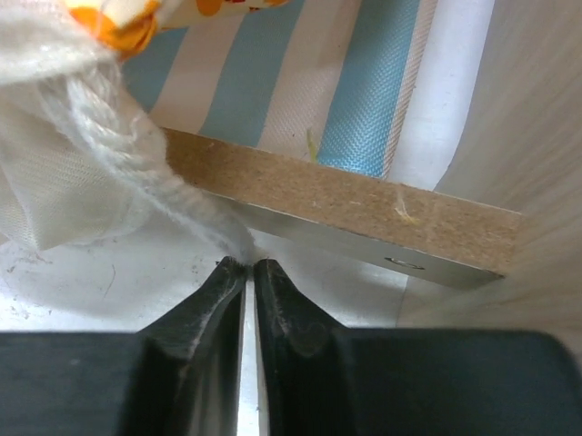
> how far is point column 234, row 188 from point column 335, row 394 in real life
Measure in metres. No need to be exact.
0.06 metres
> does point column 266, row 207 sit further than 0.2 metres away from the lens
no
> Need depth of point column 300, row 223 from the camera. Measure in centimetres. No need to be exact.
9 centimetres
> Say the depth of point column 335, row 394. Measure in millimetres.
35 millimetres
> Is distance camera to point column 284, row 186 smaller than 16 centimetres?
yes
